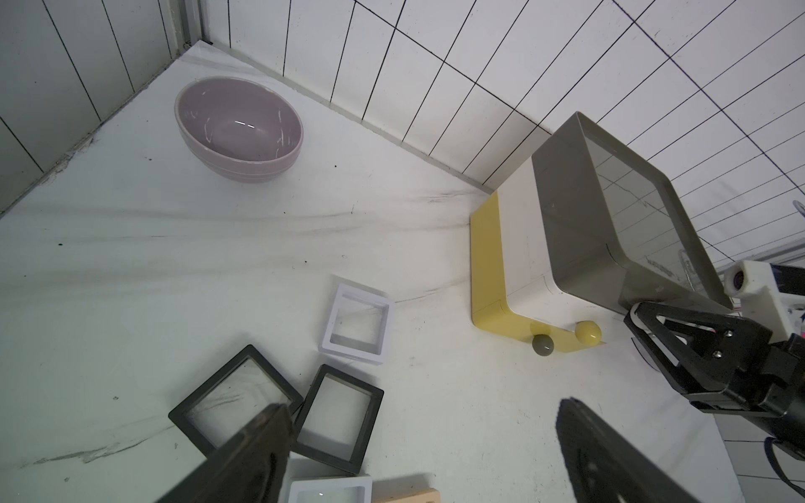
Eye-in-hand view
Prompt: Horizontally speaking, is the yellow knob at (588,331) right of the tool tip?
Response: yes

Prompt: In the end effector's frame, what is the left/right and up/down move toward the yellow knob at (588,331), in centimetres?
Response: right 20.7 centimetres, down 14.4 centimetres

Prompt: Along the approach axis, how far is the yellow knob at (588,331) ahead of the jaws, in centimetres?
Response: 19.9 centimetres

